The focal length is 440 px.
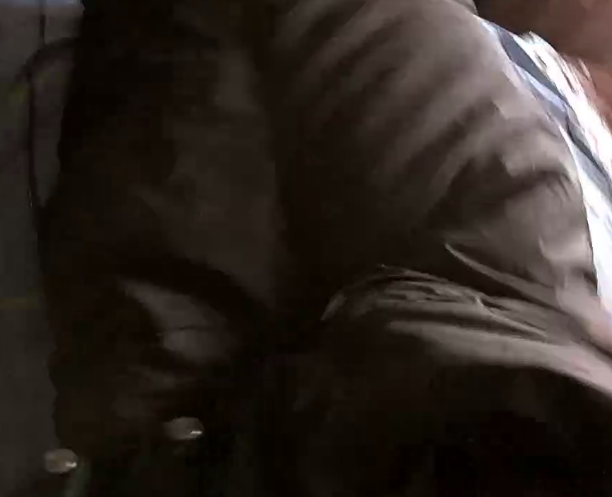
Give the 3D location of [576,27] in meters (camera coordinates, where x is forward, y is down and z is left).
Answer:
(1.232, -0.817, -0.982)

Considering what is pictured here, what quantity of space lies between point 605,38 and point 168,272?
175.7cm

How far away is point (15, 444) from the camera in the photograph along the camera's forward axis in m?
0.174

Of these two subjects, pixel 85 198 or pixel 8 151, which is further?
pixel 8 151

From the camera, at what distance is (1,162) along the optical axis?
217 millimetres

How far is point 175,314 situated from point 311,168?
0.230 ft

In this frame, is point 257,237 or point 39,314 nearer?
point 257,237

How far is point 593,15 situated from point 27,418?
1804 millimetres

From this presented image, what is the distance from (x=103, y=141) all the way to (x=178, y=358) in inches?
3.76

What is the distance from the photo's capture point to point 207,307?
14.9cm

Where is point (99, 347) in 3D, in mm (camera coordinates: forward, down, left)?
(146, 36, 77)

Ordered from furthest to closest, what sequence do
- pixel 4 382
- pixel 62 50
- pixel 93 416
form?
pixel 62 50, pixel 4 382, pixel 93 416

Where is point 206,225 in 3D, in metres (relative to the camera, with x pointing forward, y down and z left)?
(0.155, -0.008, 0.036)

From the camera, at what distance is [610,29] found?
3.860ft

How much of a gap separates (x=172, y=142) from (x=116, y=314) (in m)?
0.069

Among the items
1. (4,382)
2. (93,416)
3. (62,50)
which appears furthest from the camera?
(62,50)

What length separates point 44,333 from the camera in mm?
193

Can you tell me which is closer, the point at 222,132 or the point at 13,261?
the point at 222,132

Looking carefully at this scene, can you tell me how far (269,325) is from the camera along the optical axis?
14.9cm

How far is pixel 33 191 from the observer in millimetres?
215

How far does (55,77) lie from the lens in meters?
0.243

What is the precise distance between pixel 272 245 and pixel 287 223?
12 millimetres

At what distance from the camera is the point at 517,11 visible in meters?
1.446
